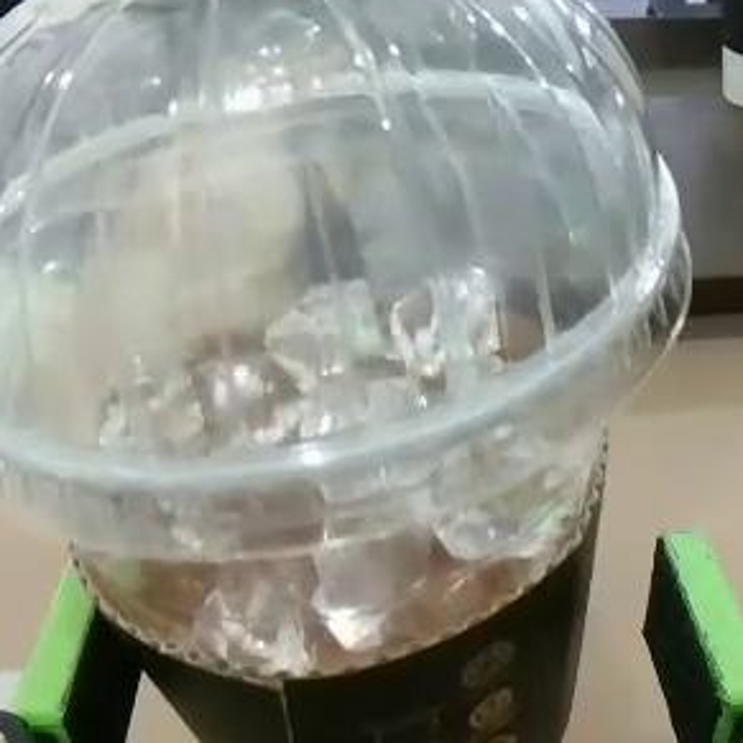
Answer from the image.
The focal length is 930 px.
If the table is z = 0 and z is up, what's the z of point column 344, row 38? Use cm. Its height is 17.3cm.
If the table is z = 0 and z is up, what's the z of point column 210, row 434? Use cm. Its height is 14.7cm.
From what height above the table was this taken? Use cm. The camera is at 19.8cm.
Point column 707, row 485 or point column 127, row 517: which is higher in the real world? It's point column 127, row 517.
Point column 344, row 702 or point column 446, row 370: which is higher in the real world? It's point column 446, row 370.
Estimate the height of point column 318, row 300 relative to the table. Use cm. It's 15.4cm up.
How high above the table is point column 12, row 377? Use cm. Its height is 15.1cm.
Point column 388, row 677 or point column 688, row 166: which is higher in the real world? It's point column 388, row 677.
